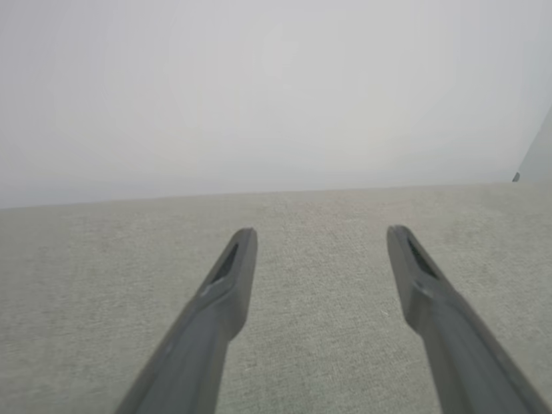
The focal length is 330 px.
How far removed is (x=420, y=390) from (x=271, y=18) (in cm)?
41.1

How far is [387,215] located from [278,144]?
237 millimetres

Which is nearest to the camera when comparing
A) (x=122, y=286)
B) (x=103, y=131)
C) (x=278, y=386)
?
(x=278, y=386)

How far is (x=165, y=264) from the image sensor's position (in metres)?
0.273

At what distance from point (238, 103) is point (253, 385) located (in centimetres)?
37.2

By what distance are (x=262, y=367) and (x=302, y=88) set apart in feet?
1.245

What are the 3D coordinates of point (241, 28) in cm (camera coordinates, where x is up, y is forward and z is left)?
(22.3, 40.0, 4.4)

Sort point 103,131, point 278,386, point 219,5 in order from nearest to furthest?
point 278,386 < point 219,5 < point 103,131

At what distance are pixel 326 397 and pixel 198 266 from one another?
0.136 meters

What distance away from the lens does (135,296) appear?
247 mm

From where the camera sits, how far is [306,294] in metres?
0.245

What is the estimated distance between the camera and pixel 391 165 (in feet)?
1.899

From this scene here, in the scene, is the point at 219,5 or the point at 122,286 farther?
the point at 219,5

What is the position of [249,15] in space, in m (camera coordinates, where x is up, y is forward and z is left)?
(0.234, 0.389, 0.034)

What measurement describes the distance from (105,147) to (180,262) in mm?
285

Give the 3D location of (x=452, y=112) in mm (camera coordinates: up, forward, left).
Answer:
(168, 535, -311)

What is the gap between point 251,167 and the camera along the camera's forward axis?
52.8cm

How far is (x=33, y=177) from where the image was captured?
19.09 inches

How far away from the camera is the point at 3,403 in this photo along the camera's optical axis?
18.9cm

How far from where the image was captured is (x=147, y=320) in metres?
0.230

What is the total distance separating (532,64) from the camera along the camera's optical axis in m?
0.506

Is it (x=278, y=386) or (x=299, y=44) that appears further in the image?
(x=299, y=44)

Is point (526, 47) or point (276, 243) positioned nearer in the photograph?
point (276, 243)
